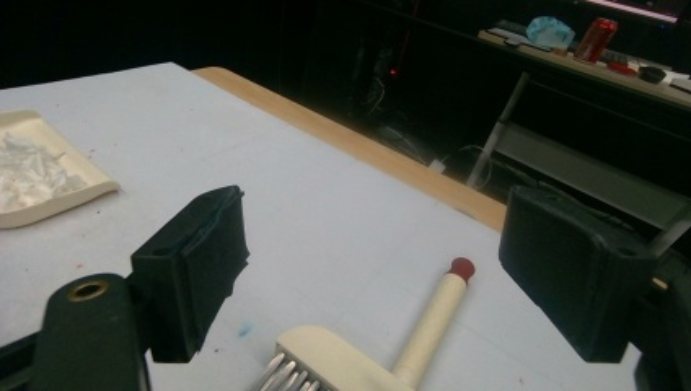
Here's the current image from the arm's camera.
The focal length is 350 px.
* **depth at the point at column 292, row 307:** 276 mm
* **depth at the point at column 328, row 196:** 398 mm
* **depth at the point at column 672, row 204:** 1313 mm
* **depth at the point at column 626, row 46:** 1420 mm
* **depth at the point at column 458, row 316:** 299 mm
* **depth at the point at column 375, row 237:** 359 mm
